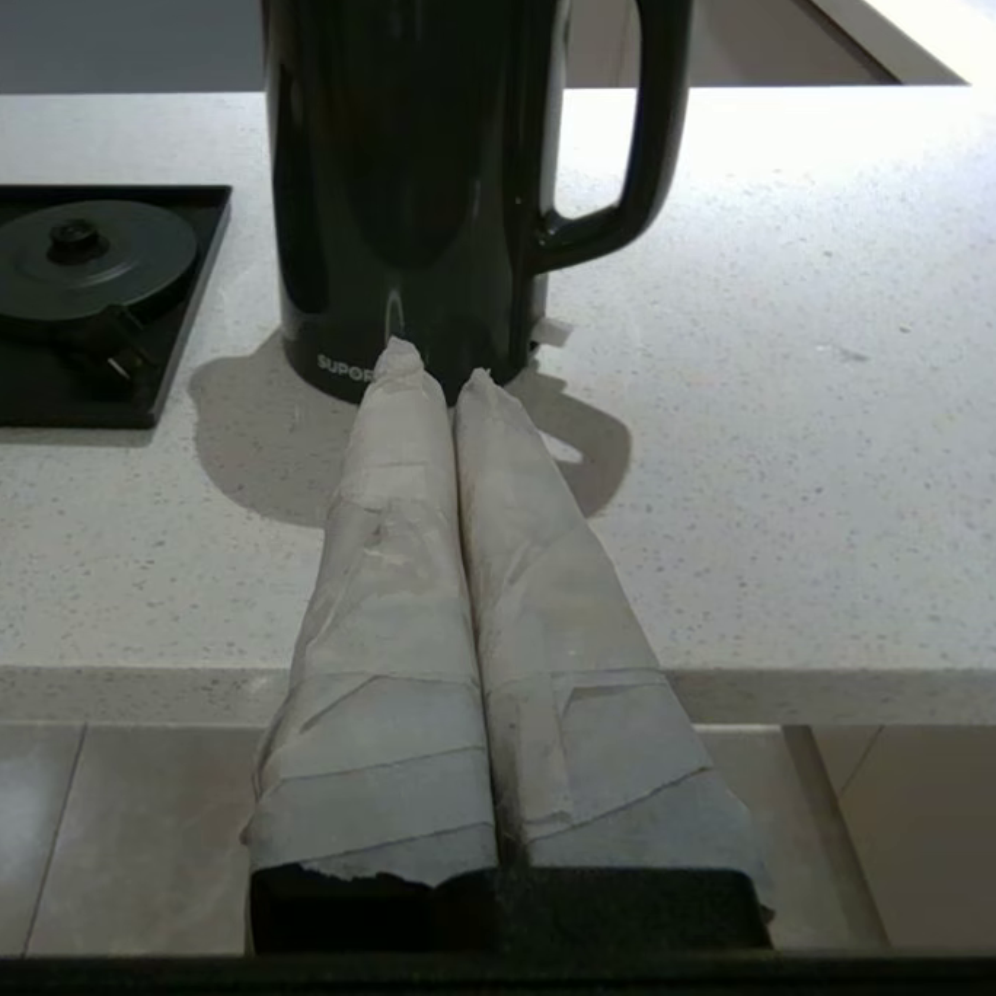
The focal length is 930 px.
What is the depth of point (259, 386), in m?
0.48
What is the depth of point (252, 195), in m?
0.64
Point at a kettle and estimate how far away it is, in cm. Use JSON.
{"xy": [412, 32], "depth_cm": 35.2}
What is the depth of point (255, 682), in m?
0.36
